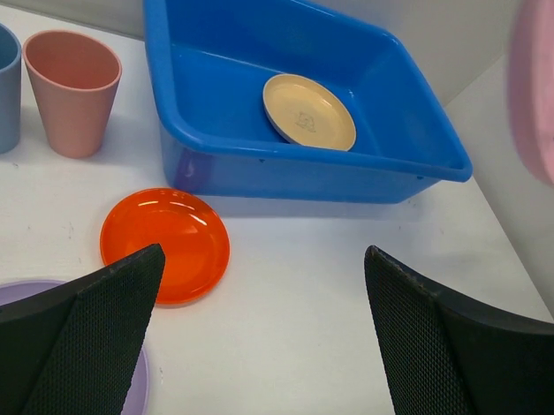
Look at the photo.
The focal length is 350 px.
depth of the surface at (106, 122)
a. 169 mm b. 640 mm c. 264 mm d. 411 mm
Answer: d
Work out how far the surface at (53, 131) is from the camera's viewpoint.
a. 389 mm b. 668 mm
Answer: a
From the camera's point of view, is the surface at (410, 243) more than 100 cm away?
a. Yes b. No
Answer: b
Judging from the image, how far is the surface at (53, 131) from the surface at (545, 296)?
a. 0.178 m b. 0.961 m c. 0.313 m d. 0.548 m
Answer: b
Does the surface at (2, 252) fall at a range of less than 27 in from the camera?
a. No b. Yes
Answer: b
